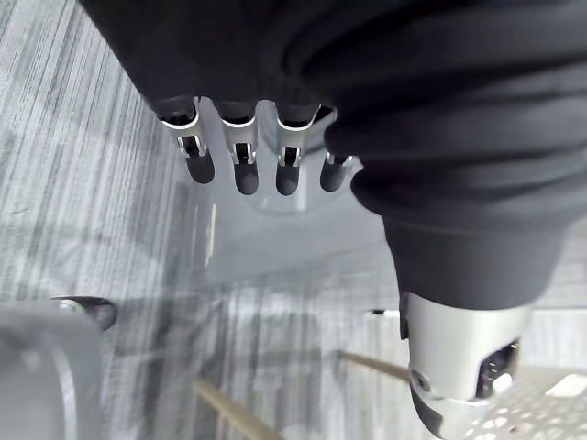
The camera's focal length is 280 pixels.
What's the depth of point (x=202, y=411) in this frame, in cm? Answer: 55.4 cm.
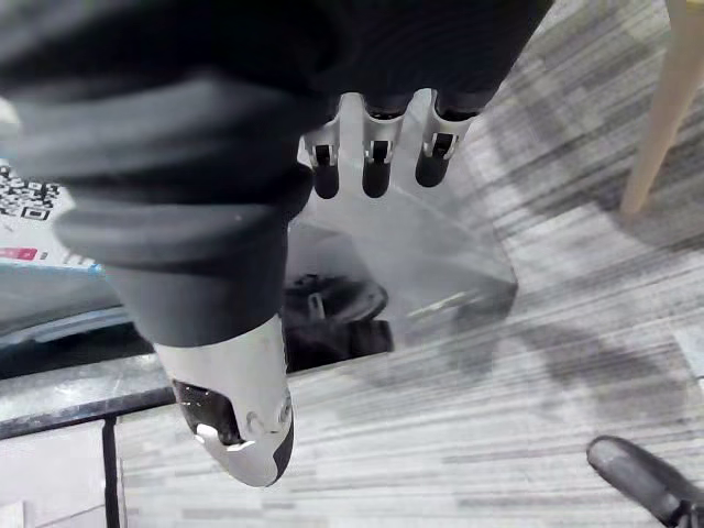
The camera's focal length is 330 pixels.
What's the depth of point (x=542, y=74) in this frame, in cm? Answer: 61.5 cm.
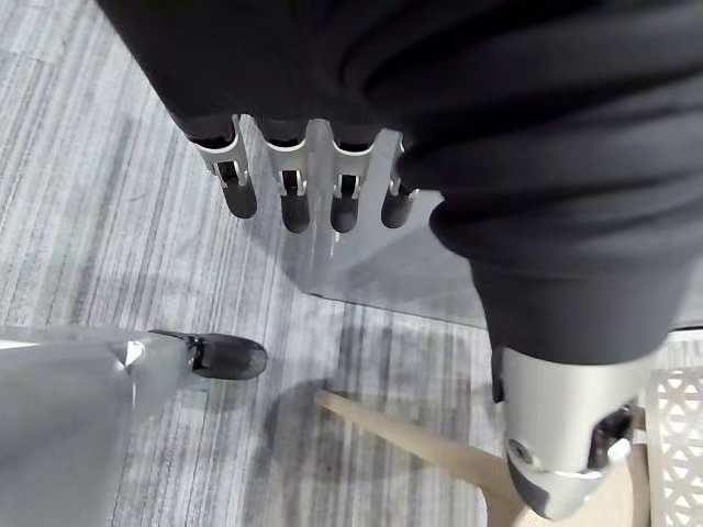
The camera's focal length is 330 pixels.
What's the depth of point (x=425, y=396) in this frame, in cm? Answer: 64.8 cm.
